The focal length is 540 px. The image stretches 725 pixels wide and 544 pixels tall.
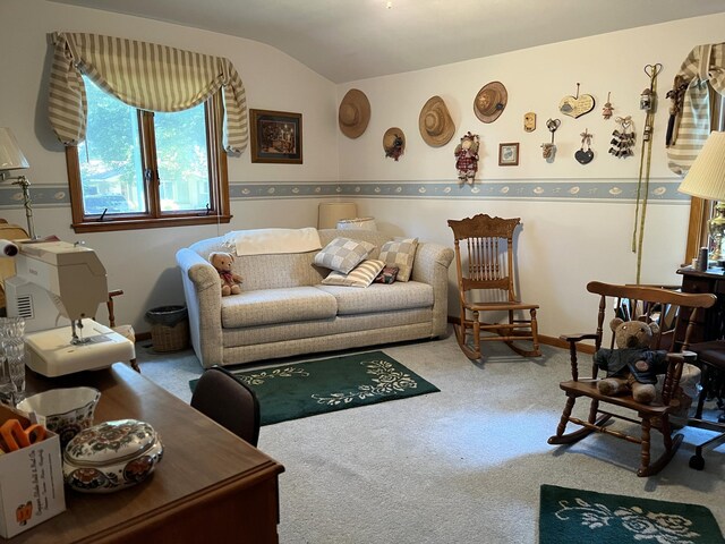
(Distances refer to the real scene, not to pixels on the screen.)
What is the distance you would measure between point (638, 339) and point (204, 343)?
8.18 feet

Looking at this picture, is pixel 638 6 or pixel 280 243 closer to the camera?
pixel 638 6

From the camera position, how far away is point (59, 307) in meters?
1.42

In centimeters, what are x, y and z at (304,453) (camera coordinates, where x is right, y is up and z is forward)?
(-27, -85, 253)

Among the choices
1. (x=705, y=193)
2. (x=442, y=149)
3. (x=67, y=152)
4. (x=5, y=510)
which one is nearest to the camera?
(x=5, y=510)

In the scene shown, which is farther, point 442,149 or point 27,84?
point 442,149

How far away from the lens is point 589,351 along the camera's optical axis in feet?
12.8

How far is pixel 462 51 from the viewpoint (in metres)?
4.24

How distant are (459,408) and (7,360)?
91.5 inches

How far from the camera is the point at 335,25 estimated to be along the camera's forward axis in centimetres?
419

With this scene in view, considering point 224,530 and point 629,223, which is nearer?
point 224,530

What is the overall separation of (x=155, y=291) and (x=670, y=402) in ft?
12.1

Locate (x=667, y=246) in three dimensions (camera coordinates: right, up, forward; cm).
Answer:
(197, 16, 348)

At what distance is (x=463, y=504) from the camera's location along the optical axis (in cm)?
212

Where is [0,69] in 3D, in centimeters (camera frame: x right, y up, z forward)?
(-239, 134, 356)

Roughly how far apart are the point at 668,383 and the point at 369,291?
208cm

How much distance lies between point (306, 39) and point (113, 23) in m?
1.48

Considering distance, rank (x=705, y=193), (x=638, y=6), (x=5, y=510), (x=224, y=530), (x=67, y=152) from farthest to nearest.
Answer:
(x=67, y=152) > (x=638, y=6) > (x=705, y=193) > (x=224, y=530) > (x=5, y=510)

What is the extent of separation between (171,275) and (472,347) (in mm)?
2517

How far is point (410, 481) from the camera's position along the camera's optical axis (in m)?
2.29

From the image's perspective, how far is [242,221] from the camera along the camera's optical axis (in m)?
4.87

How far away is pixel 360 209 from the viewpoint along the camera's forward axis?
17.8ft

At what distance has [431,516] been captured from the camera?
80.8 inches
